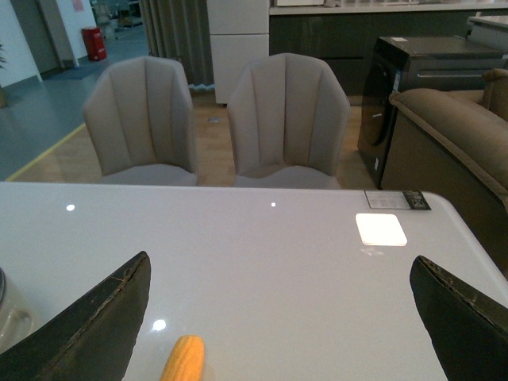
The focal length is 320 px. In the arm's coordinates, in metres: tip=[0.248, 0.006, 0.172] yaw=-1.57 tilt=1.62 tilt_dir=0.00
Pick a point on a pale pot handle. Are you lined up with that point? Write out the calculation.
Pale pot handle: pixel (12, 326)
Where the gripper would land, going straight down: below the image
Gap right in the image ≈ -0.297 m
Gap up in the image ≈ 0.174 m
Image right, in the arm's axes = (cos(yaw), sin(yaw)) = (cos(-1.57), sin(-1.57)) = (0.001, -1.000)
Image up, in the arm's axes = (-sin(yaw), cos(yaw)) = (1.000, 0.001)
Move = gap right × image right + gap up × image up = -0.297 × (0.001, -1.000) + 0.174 × (1.000, 0.001) = (0.174, 0.297) m
Goal = tip + move = (0.248, 0.006) + (0.174, 0.297) = (0.422, 0.303) m
Distance to move = √(0.174² + 0.297²) = 0.344 m
Lined up (within 0.02 m)? 0.344 ≥ 0.02, so no
